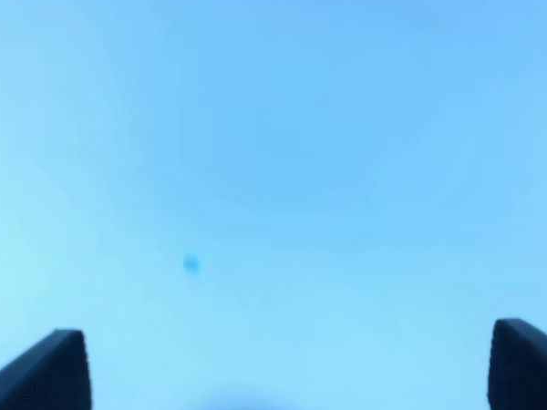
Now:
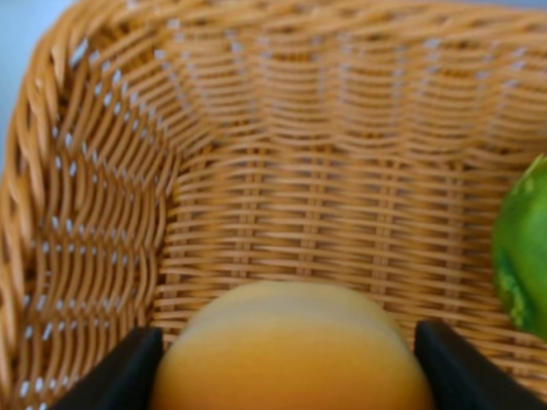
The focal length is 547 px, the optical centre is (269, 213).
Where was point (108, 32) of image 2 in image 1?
out of view
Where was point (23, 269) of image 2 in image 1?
out of view
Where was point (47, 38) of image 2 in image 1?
out of view
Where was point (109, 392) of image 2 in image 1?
on the gripper
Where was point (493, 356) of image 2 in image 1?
on the gripper
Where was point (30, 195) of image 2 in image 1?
out of view
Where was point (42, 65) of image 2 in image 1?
out of view
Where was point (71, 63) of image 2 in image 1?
out of view
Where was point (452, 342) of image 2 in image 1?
on the gripper
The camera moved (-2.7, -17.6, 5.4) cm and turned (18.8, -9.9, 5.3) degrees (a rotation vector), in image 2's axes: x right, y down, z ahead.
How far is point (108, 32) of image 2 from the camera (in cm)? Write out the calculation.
In image 1: out of view, so can't triangulate
Estimated depth: about 16.1 cm
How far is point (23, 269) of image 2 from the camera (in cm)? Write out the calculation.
In image 1: out of view, so can't triangulate
Estimated depth: about 15.0 cm
